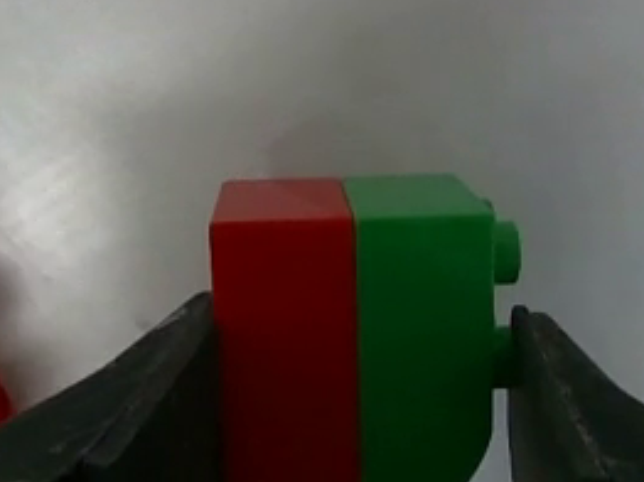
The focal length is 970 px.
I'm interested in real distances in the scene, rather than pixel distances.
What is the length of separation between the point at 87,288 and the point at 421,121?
6.7cm

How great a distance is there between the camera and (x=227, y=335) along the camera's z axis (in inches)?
5.18

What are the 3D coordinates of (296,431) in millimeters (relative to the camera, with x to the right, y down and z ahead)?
(-3, 26, 134)

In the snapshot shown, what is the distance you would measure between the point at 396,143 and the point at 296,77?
0.022 meters

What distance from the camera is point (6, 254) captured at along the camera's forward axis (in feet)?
0.572

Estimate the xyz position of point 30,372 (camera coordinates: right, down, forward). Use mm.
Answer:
(-52, 23, 178)

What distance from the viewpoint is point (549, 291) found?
182 mm

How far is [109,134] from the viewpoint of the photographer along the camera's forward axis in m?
0.172

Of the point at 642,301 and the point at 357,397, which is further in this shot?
the point at 642,301

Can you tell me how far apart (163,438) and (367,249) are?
0.039 meters

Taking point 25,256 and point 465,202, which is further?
point 25,256

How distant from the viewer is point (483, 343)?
0.134m

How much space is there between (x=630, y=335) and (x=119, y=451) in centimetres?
12.3

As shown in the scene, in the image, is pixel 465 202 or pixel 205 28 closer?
pixel 465 202

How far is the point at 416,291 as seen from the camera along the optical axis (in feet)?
0.432

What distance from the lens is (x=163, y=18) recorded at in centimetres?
16.9

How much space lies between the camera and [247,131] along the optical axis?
0.569 feet

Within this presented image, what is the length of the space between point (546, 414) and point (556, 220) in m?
0.080

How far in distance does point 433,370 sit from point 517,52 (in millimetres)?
69

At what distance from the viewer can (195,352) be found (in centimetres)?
12.3

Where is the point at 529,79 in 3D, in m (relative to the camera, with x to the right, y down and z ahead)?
(0.038, -0.030, 0.175)
